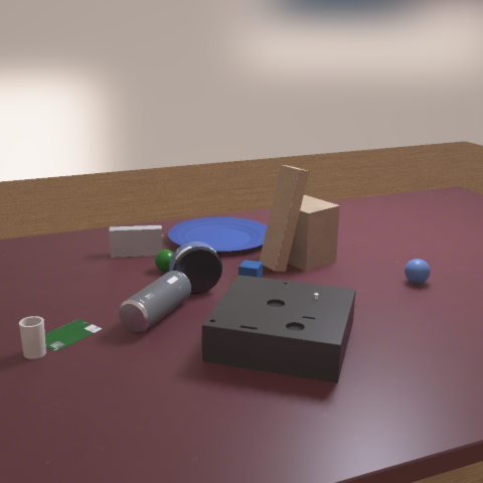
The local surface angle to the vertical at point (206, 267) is 0 degrees.
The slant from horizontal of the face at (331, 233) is 90 degrees.
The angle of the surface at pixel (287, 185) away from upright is 15 degrees.
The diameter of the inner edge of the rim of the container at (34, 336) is 2.7 cm.
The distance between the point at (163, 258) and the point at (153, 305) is 21.8 cm.
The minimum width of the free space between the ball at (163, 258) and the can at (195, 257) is 6.6 cm.
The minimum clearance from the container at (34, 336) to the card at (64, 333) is 0.6 cm.
